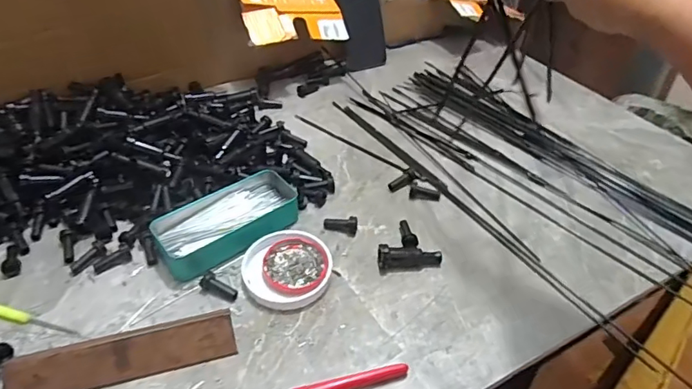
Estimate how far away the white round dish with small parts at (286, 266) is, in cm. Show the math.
Endpoints: (240, 270), (332, 270)
True size ≈ 9.3 cm
Size in the image = 332 - 240 = 92 px
Focal length ≈ 500 px
Depth = focal length · true size / size in the image = 500 · 9.3 / 92 = 50.5 cm
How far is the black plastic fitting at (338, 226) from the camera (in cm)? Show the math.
Endpoints: (323, 226), (357, 226)
True size ≈ 3.9 cm
Size in the image = 357 - 323 = 34 px
Depth = focal length · true size / size in the image = 500 · 3.9 / 34 = 57.4 cm
